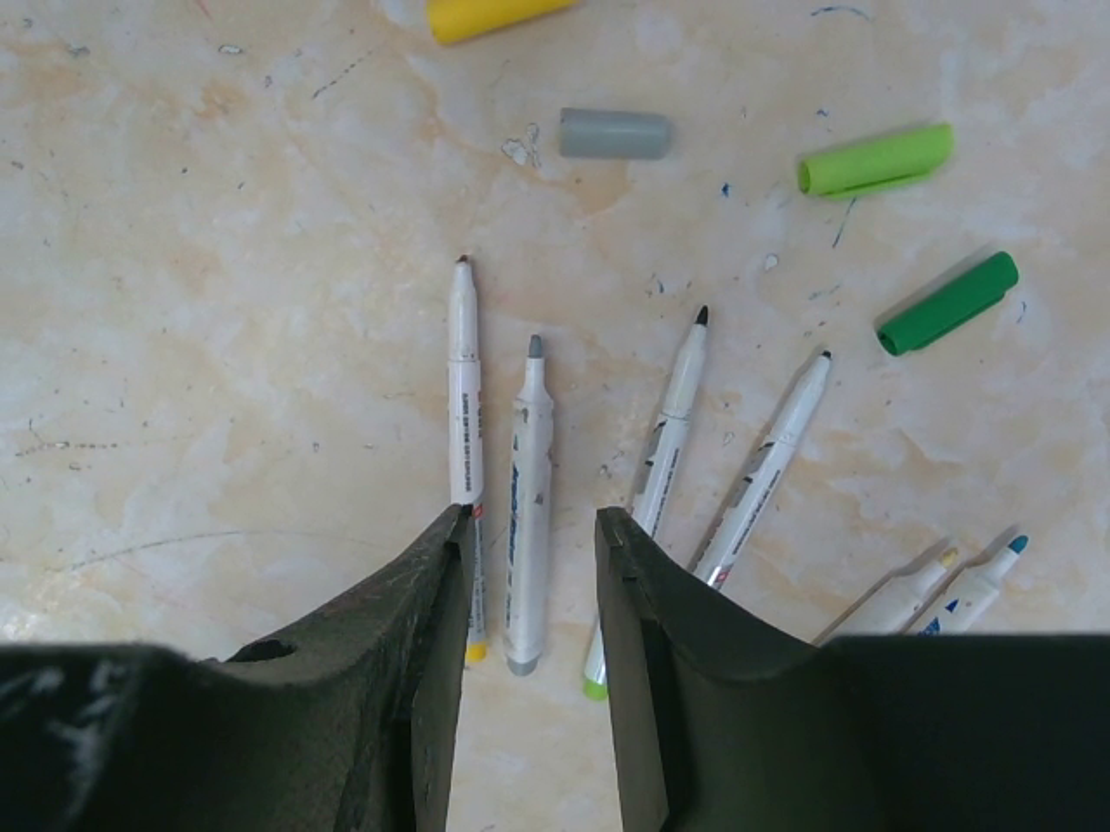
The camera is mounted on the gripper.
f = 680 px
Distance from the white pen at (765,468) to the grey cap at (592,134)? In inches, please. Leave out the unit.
4
